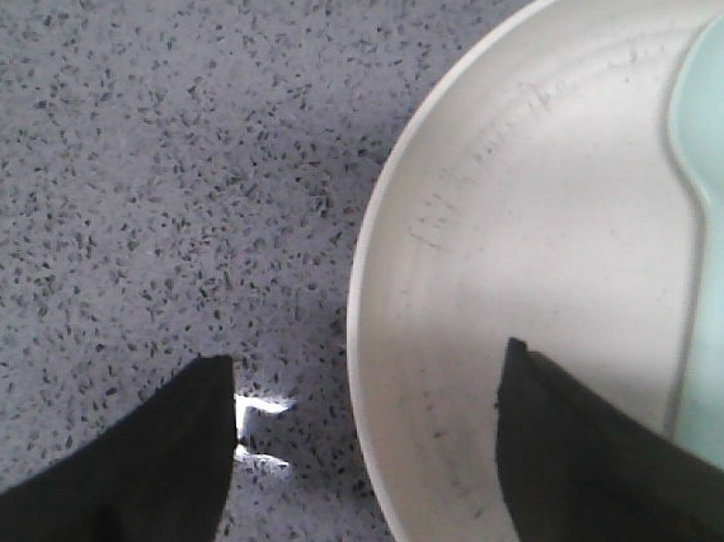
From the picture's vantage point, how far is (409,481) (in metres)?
0.157

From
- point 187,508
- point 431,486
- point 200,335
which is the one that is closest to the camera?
point 187,508

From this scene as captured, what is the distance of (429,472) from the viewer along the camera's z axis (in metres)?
0.163

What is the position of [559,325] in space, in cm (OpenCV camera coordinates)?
(5.5, 1.5, 17.5)

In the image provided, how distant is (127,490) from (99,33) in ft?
0.552

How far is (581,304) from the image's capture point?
0.175 m

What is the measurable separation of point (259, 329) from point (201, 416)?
3.46 inches

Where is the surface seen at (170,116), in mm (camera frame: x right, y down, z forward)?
(-59, -48, 191)

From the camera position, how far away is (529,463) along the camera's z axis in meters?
0.104

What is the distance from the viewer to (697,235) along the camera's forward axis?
17.5 centimetres

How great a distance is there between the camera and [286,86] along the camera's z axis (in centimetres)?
18.9

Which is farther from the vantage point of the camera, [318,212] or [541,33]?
[318,212]

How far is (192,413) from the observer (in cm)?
9.3

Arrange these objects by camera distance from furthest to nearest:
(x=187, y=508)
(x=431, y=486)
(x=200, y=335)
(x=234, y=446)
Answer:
1. (x=200, y=335)
2. (x=431, y=486)
3. (x=234, y=446)
4. (x=187, y=508)

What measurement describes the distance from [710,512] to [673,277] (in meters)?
0.120

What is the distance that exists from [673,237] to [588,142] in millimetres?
36

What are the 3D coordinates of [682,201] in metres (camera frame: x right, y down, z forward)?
(0.091, -0.020, 0.177)

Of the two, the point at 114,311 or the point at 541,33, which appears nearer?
the point at 541,33

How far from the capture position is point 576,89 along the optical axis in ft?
0.582

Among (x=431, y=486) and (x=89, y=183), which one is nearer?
(x=431, y=486)

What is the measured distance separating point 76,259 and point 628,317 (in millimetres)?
161

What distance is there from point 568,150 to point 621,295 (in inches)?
1.72

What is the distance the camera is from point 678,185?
0.583 feet
